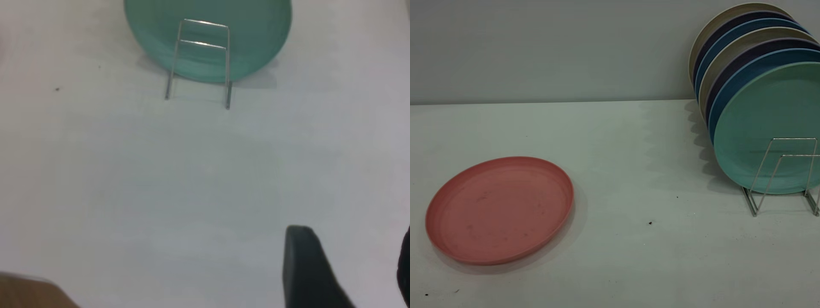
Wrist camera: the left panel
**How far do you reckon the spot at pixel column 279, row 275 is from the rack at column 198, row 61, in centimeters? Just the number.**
30.4

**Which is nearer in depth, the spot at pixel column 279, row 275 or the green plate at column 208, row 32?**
spot at pixel column 279, row 275

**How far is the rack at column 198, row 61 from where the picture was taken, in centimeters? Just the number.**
54.9

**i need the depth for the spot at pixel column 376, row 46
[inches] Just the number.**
24.4

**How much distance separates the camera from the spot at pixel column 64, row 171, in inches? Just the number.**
18.7

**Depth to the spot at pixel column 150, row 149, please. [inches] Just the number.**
19.6

